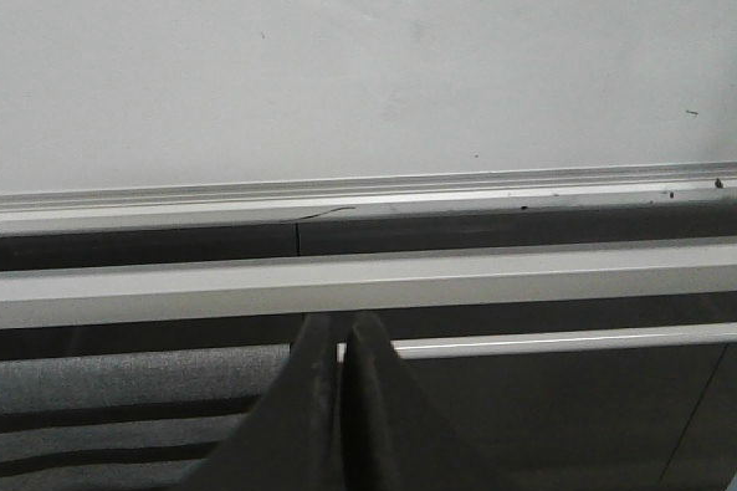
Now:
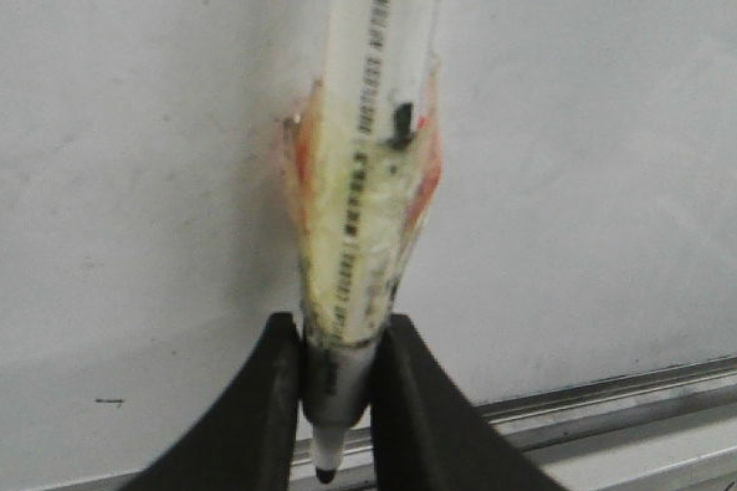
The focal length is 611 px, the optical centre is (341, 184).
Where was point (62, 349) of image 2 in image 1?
[685, 75]
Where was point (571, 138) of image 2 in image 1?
out of view
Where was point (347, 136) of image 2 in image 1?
out of view
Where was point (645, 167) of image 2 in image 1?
out of view
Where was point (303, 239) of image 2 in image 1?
out of view
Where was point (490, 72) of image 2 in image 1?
out of view
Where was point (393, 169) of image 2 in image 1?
out of view
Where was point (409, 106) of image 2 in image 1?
out of view
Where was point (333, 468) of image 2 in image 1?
out of view
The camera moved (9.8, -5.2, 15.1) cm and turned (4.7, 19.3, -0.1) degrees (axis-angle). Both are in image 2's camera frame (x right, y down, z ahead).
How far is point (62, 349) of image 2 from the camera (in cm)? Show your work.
Same point in image 1: (685, 75)
Lens distortion: small
Without the rotation = (685, 75) rotated by (-4.7, -19.3, 0.1) degrees = (448, 136)
Disparity in x = 448 − 62 = 386 px
Pixels from centre = 448 − 341 = 107 px
Depth = (focal length × move right − pixels from centre × move ahead) / disparity = (611 × 9.8 − 107 × 15.1) / 386 = (5987.8 − 1615.7) / 386 = 4372.1 / 386 = 11.3 cm
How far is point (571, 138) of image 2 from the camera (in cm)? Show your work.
Same point in image 1: out of view, so can't triangulate
Depth by eye ≈ 13.4 cm
